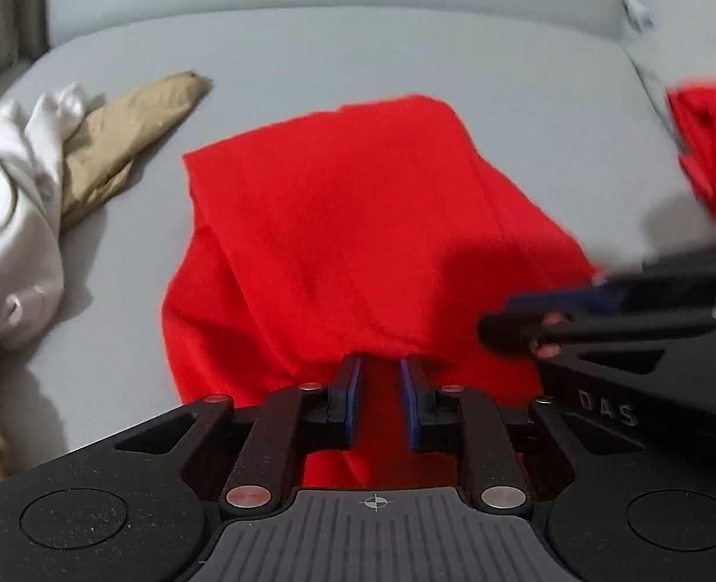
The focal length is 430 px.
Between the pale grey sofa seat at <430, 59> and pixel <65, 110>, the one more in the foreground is pixel <65, 110>.
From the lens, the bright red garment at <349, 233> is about 185 millimetres away.
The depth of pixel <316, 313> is 165 millimetres.
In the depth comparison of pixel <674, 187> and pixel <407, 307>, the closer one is pixel <407, 307>.
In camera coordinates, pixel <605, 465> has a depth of 61 millimetres.
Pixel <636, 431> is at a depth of 75 millimetres.
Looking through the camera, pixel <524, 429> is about 87 millimetres away.
